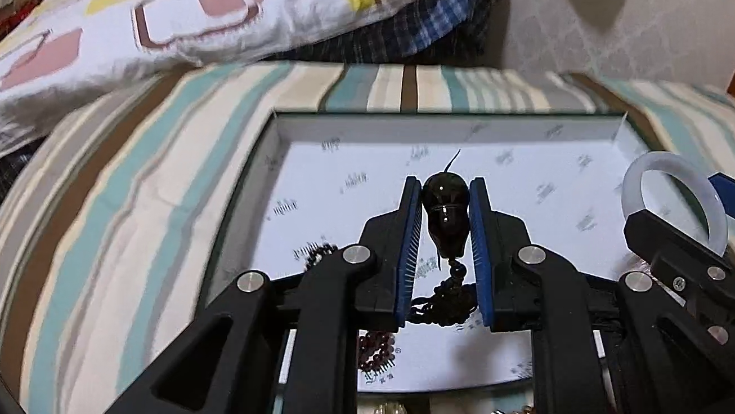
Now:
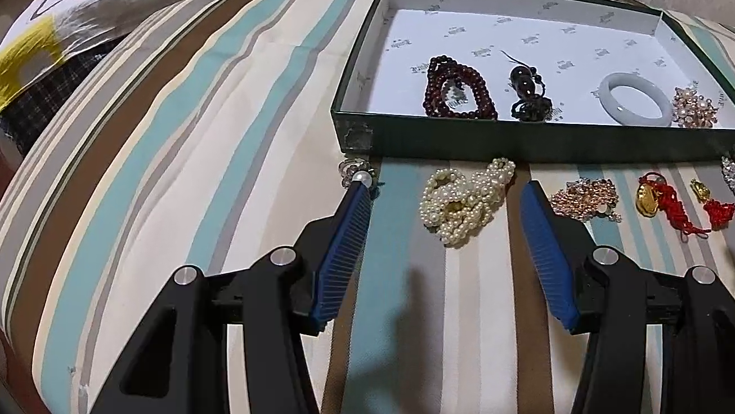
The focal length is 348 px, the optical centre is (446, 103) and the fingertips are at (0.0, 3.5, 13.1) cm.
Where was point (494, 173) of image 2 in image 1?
out of view
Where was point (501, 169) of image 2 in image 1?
out of view
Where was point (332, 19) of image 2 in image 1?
[219, 159]
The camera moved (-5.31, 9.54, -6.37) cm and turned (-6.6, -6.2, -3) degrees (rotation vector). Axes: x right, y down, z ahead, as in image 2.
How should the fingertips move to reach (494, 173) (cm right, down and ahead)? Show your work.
Match in image 1: out of view, so can't triangulate
Depth ≈ 18.5 cm
Right of the camera = (x - centre x) * depth / focal length = (494 - 446) * 18.5 / 348 = 2.6 cm
Down from the camera = (y - centre y) * depth / focal length = (173 - 103) * 18.5 / 348 = 3.7 cm
Offset = (right, down, depth) - fingertips = (2.6, 3.7, 18.5) - (0.0, 3.5, 13.1) = (2.6, 0.2, 5.4) cm
Is that point where the fingertips would close? no
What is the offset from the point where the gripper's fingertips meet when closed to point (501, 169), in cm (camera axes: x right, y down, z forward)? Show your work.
Match in image 1: out of view, so can't triangulate
Depth ≈ 18.9 cm
Right of the camera = (x - centre x) * depth / focal length = (501 - 446) * 18.9 / 348 = 3.0 cm
Down from the camera = (y - centre y) * depth / focal length = (169 - 103) * 18.9 / 348 = 3.6 cm
Offset = (right, down, depth) - fingertips = (3.0, 3.6, 18.9) - (0.0, 3.5, 13.1) = (3.0, 0.1, 5.8) cm
Is that point where the fingertips would close? no
